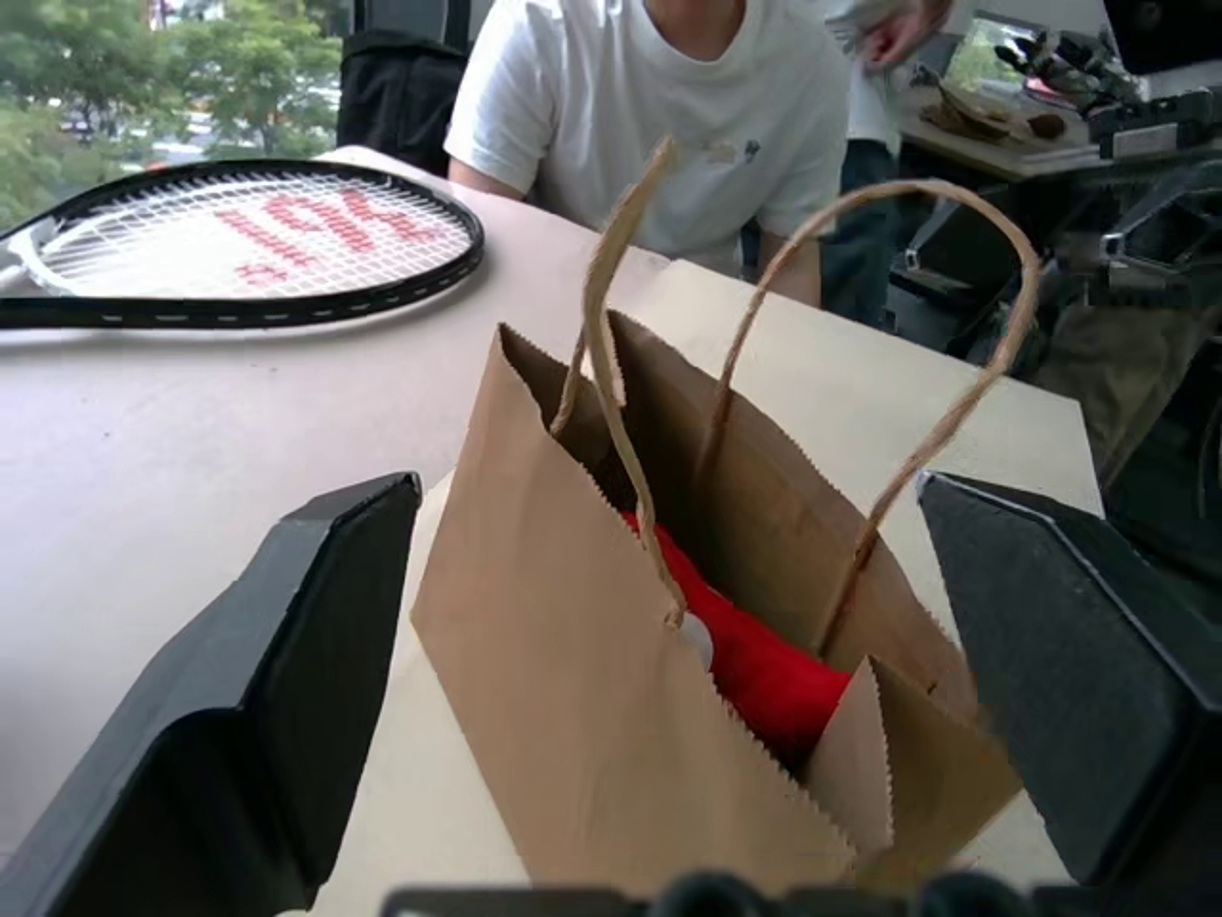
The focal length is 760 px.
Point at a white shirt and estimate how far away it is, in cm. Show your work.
Location: (657, 96)
Edge pixels: (445, 138), (844, 138)
Apparent size = 844 - 445 = 399 px
Actual size ≈ 48.7 cm
Depth = focal length * actual size / apparent size = 760 * 48.7 / 399 = 92.8 cm
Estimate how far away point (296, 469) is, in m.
0.390
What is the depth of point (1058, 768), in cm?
7.5
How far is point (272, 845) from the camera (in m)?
0.069
